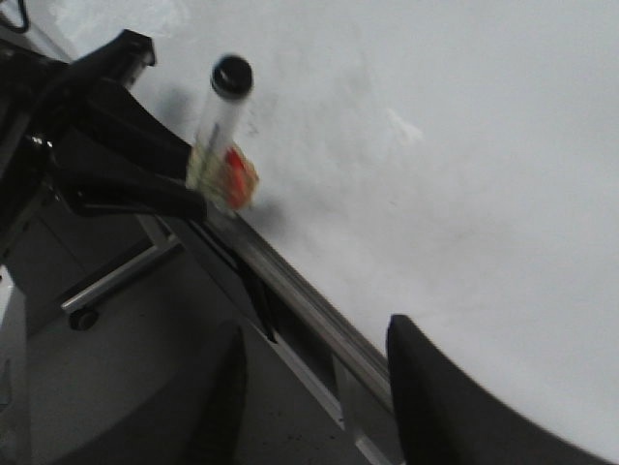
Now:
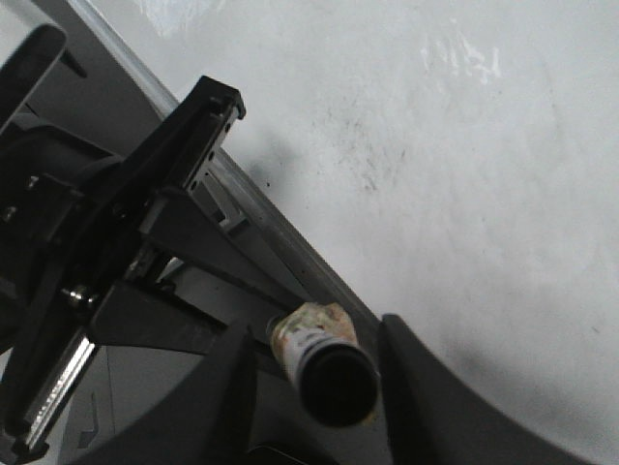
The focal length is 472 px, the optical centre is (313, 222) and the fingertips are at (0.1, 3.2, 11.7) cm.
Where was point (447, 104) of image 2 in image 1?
[299, 60]
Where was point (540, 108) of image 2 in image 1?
[353, 55]
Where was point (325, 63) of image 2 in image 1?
[218, 40]
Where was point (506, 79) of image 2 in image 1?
[333, 39]
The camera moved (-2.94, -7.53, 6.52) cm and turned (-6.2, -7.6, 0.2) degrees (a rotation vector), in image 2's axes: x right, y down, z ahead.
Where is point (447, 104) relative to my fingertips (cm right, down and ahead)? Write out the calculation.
In image 1: (299, 60)
Lens distortion: small
With the camera's turn undone = (299, 60) rotated by (6.2, 7.6, -0.2) degrees = (362, -1)
Shift in y = -1 - 104 = -105 px
Pixels from centre = -1 - 222 = -223 px
Depth = (focal length · move down - pixels from centre · move ahead) / shift = (472 · (-7.53) - (-223) · 6.52) / (-105) = (-3554.16 - (-1453.96)) / (-105) = -2100.2 / (-105) = 20.0 cm
Right of the camera = (x - centre x) · depth / focal length = (447 - 313) · 20.0 / 472 = 5.7 cm
Down from the camera = (y - centre y) · depth / focal length = (104 - 222) · 20.0 / 472 = -5.0 cm
Offset = (right, down, depth) - fingertips = (5.7, -5.0, 20.0) - (0.1, 3.2, 11.7) = (5.6, -8.2, 8.3) cm
Between the fingers? no
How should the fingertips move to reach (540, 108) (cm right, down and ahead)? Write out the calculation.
In image 1: (353, 55)
Lens distortion: small
With the camera's turn undone = (353, 55) rotated by (6.2, 7.6, -0.2) degrees = (420, -10)
Shift in x = 420 - 540 = -120 px
Pixels from centre = 420 - 313 = 107 px
Depth = (focal length · move right - pixels from centre · move ahead) / shift = (472 · (-2.94) - 107 · 6.52) / (-120) = (-1387.68 - 697.64) / (-120) = -2085.32 / (-120) = 17.4 cm
Right of the camera = (x - centre x) · depth / focal length = (540 - 313) · 17.4 / 472 = 8.4 cm
Down from the camera = (y - centre y) · depth / focal length = (108 - 222) · 17.4 / 472 = -4.2 cm
Offset = (right, down, depth) - fingertips = (8.4, -4.2, 17.4) - (0.1, 3.2, 11.7) = (8.3, -7.4, 5.7) cm
Between the fingers? no
